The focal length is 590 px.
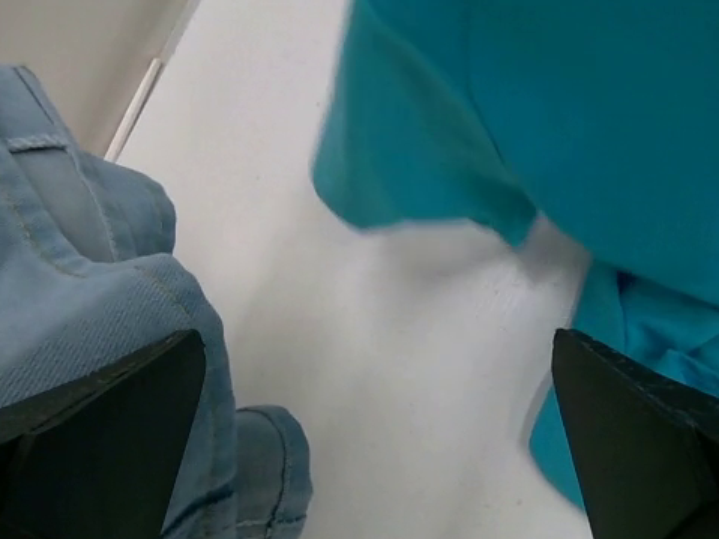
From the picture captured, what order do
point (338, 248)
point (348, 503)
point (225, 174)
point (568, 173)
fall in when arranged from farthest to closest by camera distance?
point (225, 174)
point (338, 248)
point (348, 503)
point (568, 173)

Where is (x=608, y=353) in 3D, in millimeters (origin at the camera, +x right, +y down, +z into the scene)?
(52, 18, 119)

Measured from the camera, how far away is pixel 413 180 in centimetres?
27.6

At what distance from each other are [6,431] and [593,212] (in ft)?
0.801

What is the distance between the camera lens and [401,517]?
1.270ft

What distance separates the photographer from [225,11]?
522mm

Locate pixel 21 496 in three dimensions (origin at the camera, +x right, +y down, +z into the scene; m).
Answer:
(-0.046, 0.031, 0.082)

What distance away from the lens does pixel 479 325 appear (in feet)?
1.281

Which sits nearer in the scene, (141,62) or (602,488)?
(602,488)

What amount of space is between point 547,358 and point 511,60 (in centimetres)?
21.7

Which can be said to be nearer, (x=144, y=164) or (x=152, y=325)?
(x=152, y=325)

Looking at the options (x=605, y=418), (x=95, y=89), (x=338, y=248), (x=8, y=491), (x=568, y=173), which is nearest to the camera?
(x=8, y=491)

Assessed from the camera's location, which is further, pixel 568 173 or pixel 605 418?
pixel 568 173

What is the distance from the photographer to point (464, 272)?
0.400 meters

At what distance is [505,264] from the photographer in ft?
1.283

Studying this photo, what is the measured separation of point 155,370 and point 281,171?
0.358 metres

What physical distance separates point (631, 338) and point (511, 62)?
0.195m

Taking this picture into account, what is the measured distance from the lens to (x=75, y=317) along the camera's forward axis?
136 millimetres

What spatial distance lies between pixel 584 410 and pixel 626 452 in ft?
0.073

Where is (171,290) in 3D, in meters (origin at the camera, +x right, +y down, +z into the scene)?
(-0.048, 0.005, 0.152)

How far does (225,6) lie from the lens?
52.3cm

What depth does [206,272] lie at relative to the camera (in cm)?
47.9

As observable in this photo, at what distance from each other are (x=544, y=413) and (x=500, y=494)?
6.0 centimetres
